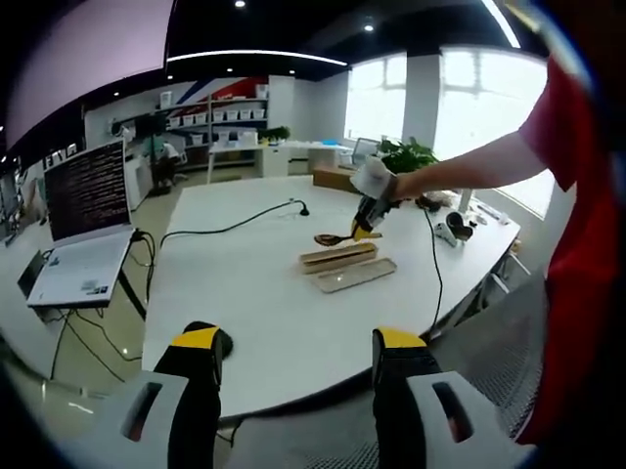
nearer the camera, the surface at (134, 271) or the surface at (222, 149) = the surface at (134, 271)
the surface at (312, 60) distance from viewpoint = 382 cm
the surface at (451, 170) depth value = 31 cm
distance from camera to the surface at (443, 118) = 206 cm
